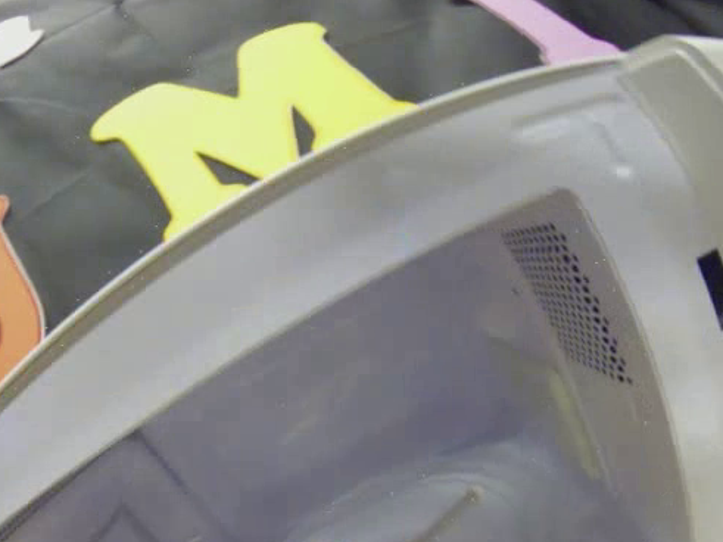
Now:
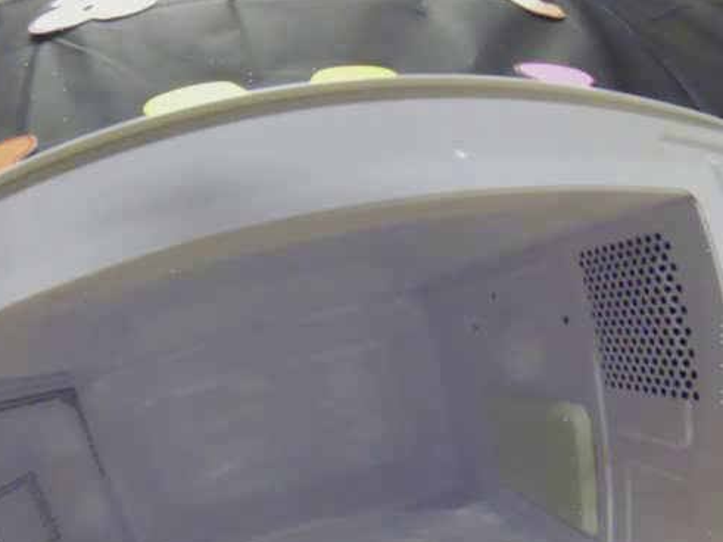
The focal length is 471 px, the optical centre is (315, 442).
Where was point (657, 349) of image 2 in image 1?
[587, 333]
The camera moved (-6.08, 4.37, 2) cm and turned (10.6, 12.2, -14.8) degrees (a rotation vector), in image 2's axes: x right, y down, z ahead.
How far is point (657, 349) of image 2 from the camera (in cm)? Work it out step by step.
Match in image 1: (587, 333)
Lens distortion: too large to triangulate
Estimated depth ≈ 13.9 cm
